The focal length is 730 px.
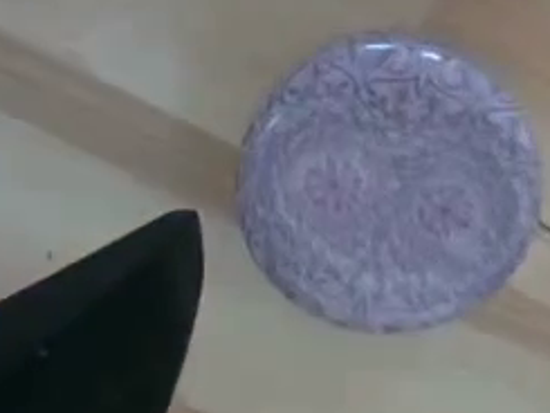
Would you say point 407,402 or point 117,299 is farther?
point 407,402

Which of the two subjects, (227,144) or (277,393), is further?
(277,393)

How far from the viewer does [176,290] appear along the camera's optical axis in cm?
10.0

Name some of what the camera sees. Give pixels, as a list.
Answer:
- squat lilac-grey candle stick holder (391, 180)

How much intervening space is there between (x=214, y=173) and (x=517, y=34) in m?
0.08

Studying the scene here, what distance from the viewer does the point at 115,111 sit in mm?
190

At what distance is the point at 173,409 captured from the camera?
0.706 ft

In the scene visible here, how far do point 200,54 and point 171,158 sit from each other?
0.03 meters

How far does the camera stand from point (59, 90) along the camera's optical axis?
0.19 meters

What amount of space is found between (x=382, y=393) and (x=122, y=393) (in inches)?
5.09

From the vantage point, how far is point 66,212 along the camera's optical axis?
0.658 feet

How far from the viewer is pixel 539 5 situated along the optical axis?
167mm

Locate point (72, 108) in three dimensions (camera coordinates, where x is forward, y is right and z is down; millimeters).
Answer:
(191, -49, -25)

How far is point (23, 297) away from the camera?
8.3cm

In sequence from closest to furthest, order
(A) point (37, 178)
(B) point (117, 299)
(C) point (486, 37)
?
(B) point (117, 299)
(C) point (486, 37)
(A) point (37, 178)

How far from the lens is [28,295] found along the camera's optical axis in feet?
0.28

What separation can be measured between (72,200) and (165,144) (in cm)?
2.9

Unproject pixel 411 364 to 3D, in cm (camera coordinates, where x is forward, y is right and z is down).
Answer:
(20.1, 3.8, 4.3)
